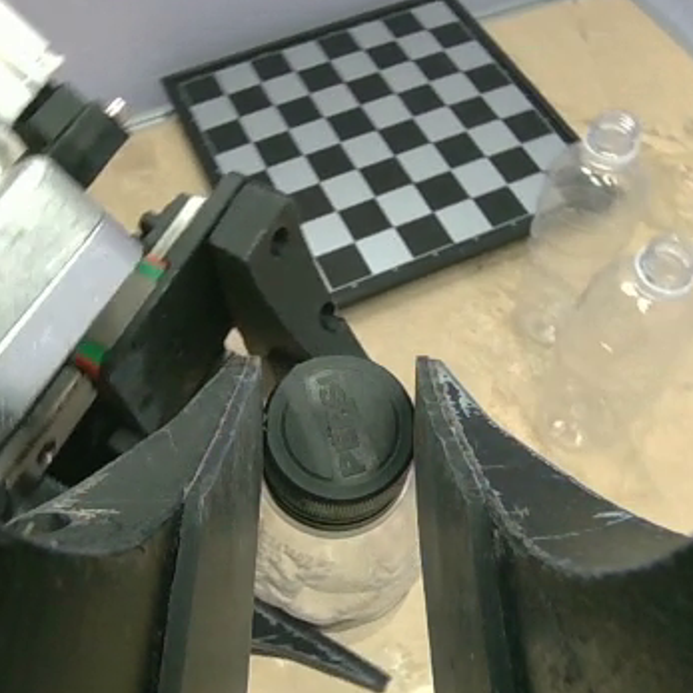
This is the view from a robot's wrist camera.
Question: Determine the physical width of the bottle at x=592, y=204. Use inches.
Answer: About 2.4 inches, judging by the image.

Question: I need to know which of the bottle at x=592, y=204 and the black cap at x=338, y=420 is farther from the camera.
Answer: The bottle is further.

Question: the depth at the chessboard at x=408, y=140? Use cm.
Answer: That's 69.9 centimetres.

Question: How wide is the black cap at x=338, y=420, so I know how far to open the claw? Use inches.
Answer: Roughly 0.7 inches.

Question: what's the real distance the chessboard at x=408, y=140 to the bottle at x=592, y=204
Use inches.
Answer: ~10.0 inches

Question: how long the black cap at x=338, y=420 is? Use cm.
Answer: Probably 2.8 centimetres.

